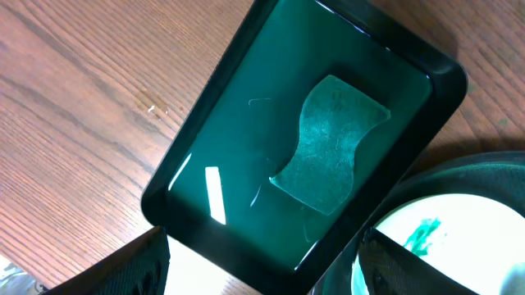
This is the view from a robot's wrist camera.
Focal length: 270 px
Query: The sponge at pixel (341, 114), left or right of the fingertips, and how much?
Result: 2.9 inches right
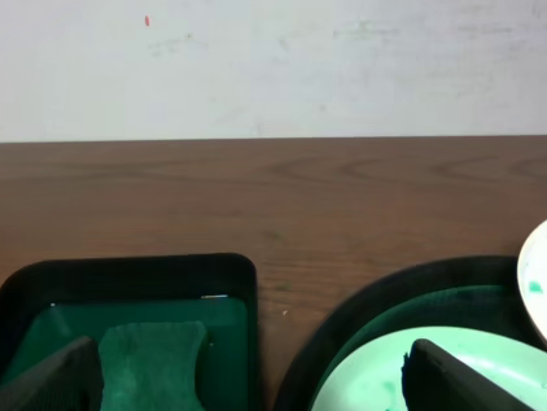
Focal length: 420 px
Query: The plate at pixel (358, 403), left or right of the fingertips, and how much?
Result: 2.5 inches right
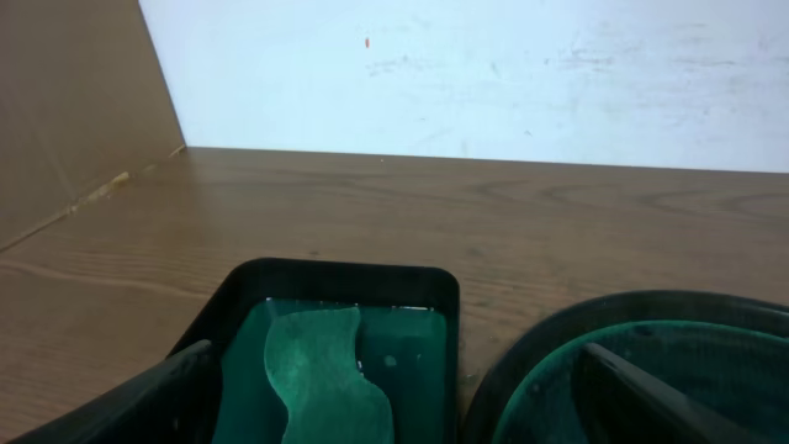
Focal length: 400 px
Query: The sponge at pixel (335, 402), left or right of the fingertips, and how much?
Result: 1.4 inches left
